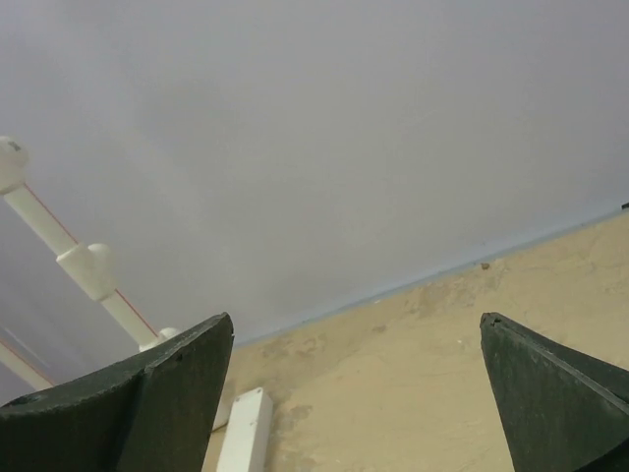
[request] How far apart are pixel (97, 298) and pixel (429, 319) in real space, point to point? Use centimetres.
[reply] 43.0 centimetres.
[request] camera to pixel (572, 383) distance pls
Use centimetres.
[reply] 7.8 centimetres.
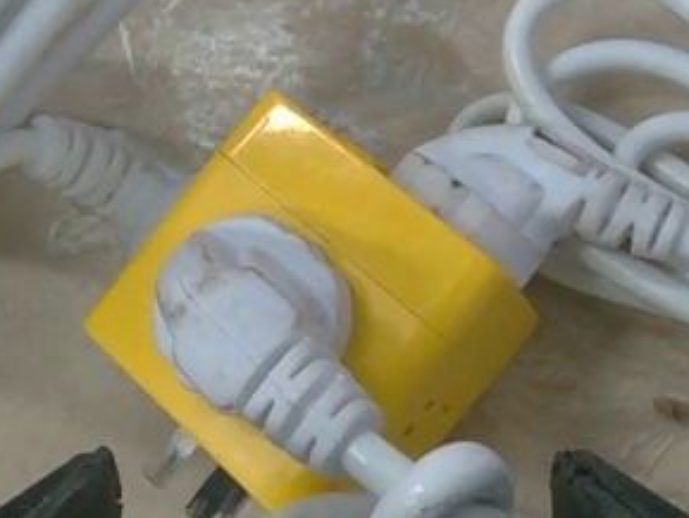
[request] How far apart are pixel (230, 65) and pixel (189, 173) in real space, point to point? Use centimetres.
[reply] 3.0 centimetres.
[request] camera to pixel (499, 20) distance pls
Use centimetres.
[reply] 24.8 centimetres.
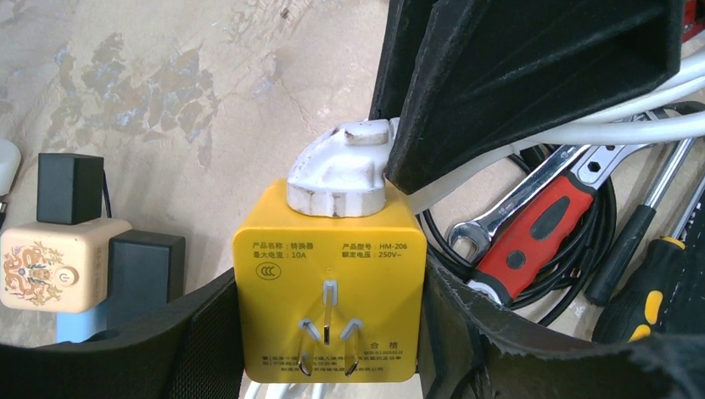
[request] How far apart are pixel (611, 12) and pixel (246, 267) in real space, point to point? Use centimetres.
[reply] 11.6 centimetres.
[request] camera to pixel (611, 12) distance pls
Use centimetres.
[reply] 8.3 centimetres.
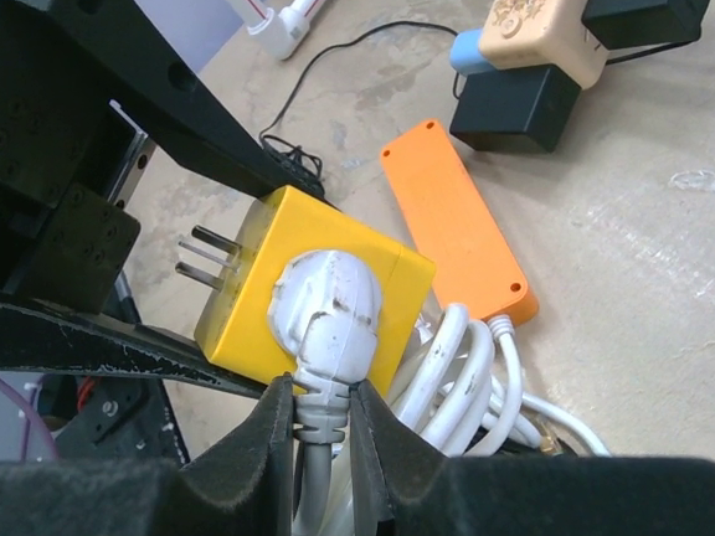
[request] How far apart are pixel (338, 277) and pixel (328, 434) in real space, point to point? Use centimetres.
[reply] 6.0 centimetres.
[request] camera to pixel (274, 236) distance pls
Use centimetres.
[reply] 16.2 centimetres.
